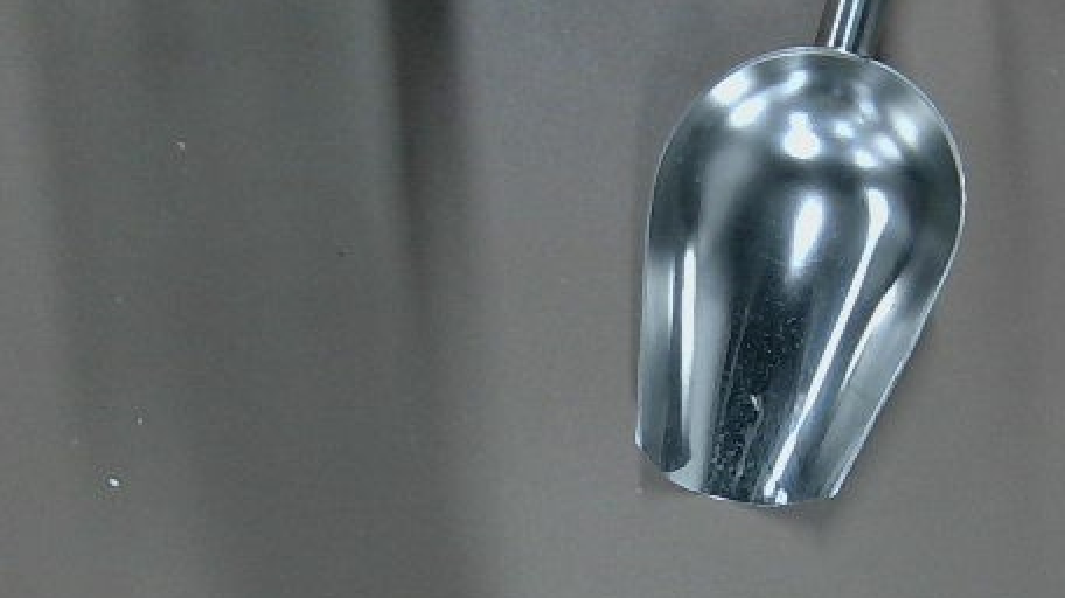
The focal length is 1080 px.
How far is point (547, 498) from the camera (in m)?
0.38
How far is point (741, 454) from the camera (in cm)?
35.9
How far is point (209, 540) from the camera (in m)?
0.38
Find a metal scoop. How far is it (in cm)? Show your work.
Pixel: (806, 218)
Endpoints: (657, 174), (961, 224)
Size in the image = sqrt((961 - 657)^2 + (224 - 174)^2) = 308 px
Actual size: about 9.6 cm
Depth = focal length * actual size / size in the image = 1080 * 9.6 / 308 = 33.7 cm
